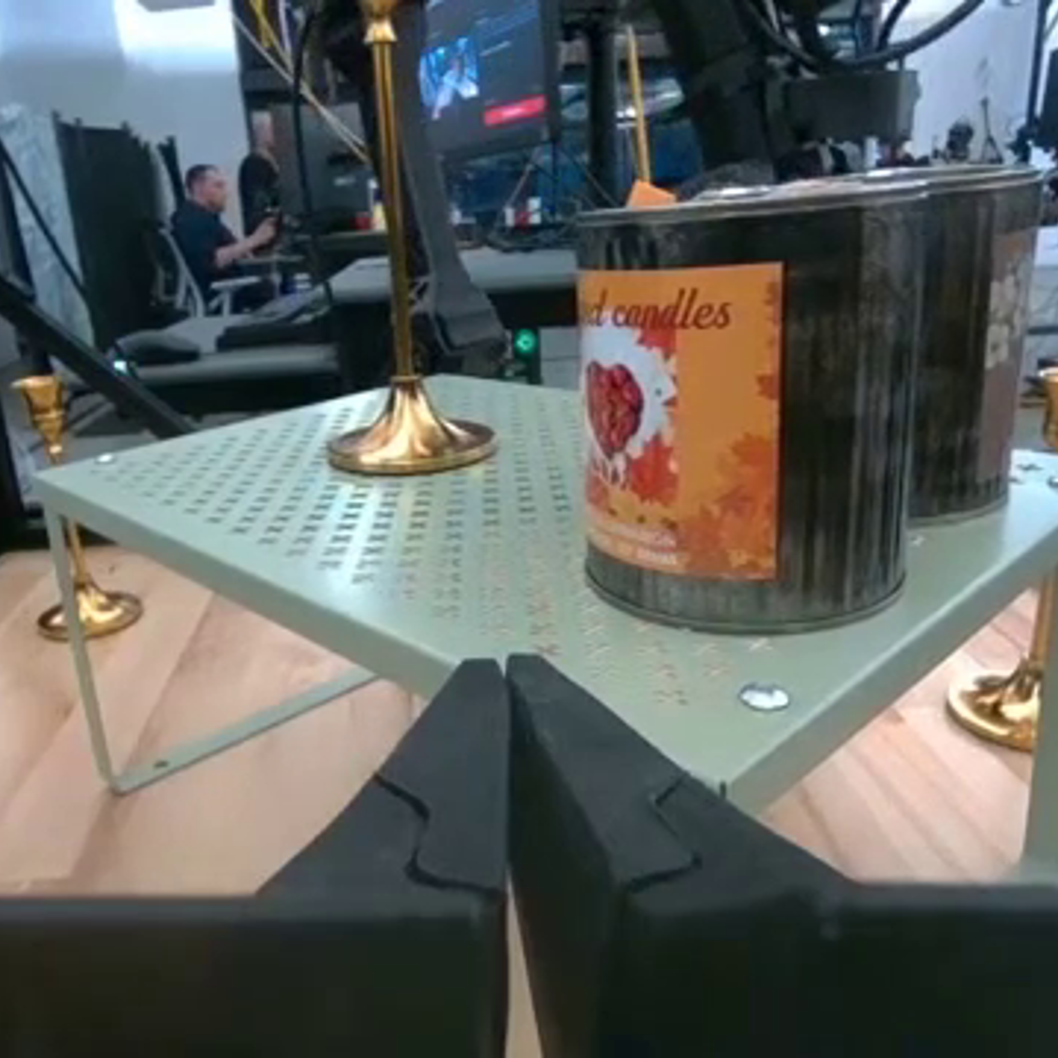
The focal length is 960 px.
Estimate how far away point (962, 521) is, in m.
0.257
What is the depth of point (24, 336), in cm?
71.8
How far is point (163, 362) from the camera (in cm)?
121.5
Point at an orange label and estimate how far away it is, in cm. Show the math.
Position in the image: (677, 324)
Opposite edges: (680, 271), (680, 571)
Span in the image = 571 - 271 = 300 px
Real span ≈ 6.3 cm
Depth = focal length * real span / span in the image = 960 * 6.3 / 300 = 20.2 cm
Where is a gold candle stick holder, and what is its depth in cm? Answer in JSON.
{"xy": [991, 700], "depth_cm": 44.0}
